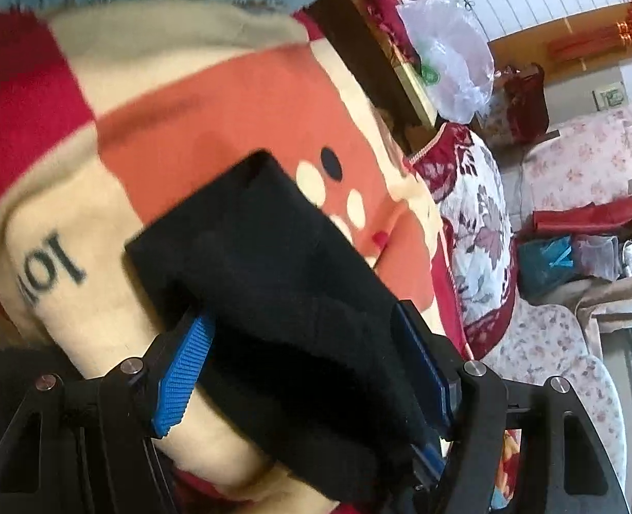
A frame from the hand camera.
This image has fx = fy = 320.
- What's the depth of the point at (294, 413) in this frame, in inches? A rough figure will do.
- It's roughly 6 in from the lens.
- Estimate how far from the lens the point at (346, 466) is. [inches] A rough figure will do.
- That's 6 in.
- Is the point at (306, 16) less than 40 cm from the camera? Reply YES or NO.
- YES
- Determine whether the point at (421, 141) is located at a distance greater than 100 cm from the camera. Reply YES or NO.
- NO
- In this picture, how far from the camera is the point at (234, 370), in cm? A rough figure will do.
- 14 cm from the camera.
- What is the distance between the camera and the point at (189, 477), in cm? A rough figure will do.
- 13 cm.
